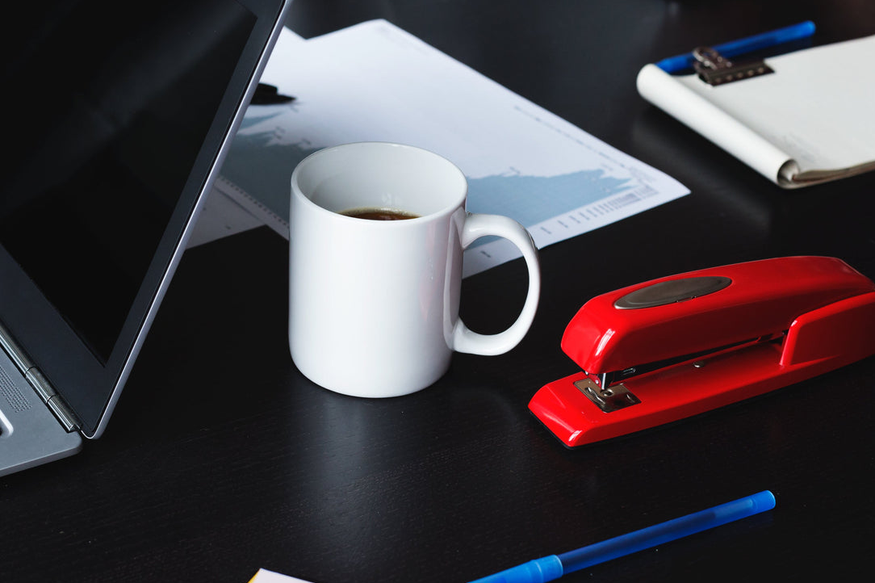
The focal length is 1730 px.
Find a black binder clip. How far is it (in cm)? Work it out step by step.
Location: (724, 67)
Edge pixels: (692, 63), (770, 73)
Span in pixels = √((770 - 692)² + (73 - 63)²) = 79 px
Physical span ≈ 4.9 cm
Distance = focal length · physical span / span in pixels = 1730 · 4.9 / 79 = 107.3 cm
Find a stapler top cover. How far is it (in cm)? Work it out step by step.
Location: (705, 310)
Edge pixels: (562, 344), (860, 274)
Span in pixels = √((860 - 562)² + (344 - 274)²) = 306 px
Physical span ≈ 13.9 cm
Distance = focal length · physical span / span in pixels = 1730 · 13.9 / 306 = 78.6 cm
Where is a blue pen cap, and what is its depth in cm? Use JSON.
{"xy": [513, 579], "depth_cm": 70.7}
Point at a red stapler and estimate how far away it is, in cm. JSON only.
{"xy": [709, 341], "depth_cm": 79.1}
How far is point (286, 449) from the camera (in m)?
0.774
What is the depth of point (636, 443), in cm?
78.6
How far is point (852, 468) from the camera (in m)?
0.777
